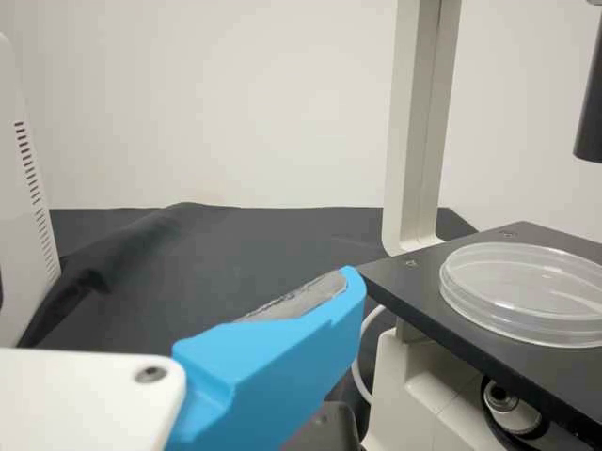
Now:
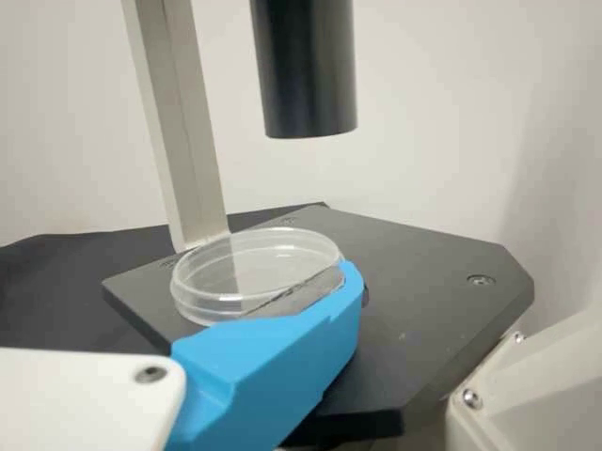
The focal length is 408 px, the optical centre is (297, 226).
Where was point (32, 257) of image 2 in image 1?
[181, 221]
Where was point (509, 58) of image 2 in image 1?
out of view
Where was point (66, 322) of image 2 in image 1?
[222, 286]
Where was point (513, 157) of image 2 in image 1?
out of view
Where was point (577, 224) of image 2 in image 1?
out of view
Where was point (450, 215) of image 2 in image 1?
out of view
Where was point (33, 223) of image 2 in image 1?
[180, 190]
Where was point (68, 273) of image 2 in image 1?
[215, 241]
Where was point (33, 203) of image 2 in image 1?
[183, 172]
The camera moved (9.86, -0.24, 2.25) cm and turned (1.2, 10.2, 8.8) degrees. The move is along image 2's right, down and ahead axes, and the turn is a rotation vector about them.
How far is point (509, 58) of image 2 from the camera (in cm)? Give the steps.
In image 1: out of view, so can't triangulate
Estimated depth: about 29.9 cm
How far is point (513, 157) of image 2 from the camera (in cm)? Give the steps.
In image 1: out of view, so can't triangulate
Estimated depth: about 31.3 cm
